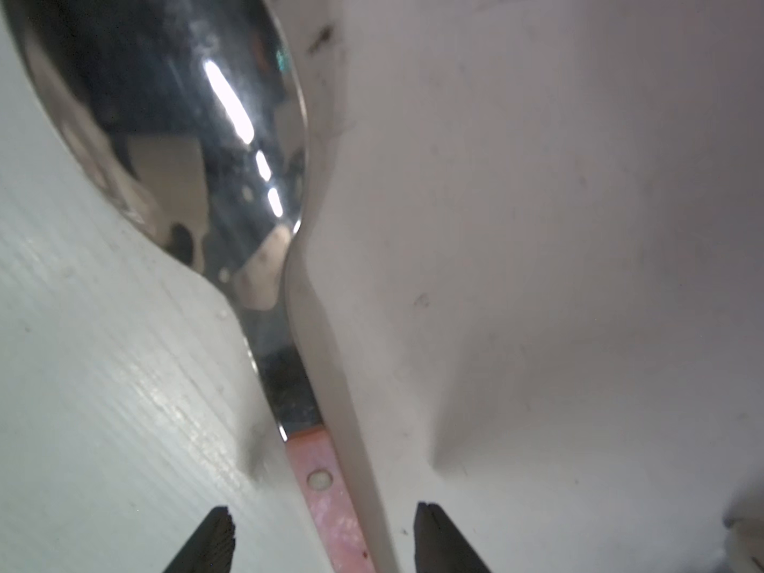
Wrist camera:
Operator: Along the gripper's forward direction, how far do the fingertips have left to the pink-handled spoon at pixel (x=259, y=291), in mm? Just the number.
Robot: 9
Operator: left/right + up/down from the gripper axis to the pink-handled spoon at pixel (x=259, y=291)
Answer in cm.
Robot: left by 1.5 and up by 5.8
